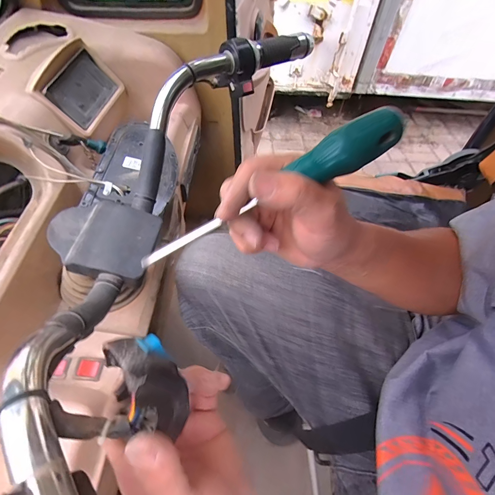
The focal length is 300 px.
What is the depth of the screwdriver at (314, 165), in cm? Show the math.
Opposite edges: (142, 267), (403, 117)
Real size across the line of sight ≈ 20.3 cm
Size in pixels = sqrt((403 - 142)^2 + (267 - 117)^2) = 301 px
Distance from the camera = focal length * real size / size in pixels = 300 * 20.3 / 301 = 20.2 cm
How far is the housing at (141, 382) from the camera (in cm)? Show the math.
Opposite edges: (143, 338), (173, 441)
Real size across the line of sight ≈ 6.0 cm
Size in pixels = sqrt((173 - 143)^2 + (441 - 338)^2) = 107 px
Distance from the camera = focal length * real size / size in pixels = 300 * 6.0 / 107 = 16.8 cm
